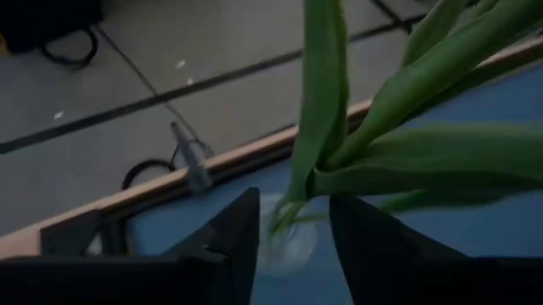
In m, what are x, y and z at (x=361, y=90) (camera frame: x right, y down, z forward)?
(0.510, -0.374, 1.580)

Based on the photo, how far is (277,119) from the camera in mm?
1480

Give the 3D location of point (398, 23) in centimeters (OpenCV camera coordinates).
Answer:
(87.9, -92.9, 191.7)

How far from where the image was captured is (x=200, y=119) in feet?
4.845

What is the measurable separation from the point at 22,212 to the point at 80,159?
0.313 m

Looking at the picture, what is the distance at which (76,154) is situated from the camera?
136.2cm

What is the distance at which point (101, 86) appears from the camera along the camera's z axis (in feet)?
5.244

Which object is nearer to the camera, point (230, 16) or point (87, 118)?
point (87, 118)

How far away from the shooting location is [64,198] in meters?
1.242

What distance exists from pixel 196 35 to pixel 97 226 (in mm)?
1829

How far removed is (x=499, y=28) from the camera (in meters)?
0.083

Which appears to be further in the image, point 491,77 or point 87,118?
point 87,118

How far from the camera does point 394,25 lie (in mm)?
1900

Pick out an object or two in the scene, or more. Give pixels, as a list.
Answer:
- green stems [316,127]
- vase [287,241]
- tulip stems [299,191]

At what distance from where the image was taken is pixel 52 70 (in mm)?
1664

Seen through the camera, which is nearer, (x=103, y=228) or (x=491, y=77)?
(x=103, y=228)

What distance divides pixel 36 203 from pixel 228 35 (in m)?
1.433

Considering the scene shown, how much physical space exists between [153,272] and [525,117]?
1.688ft
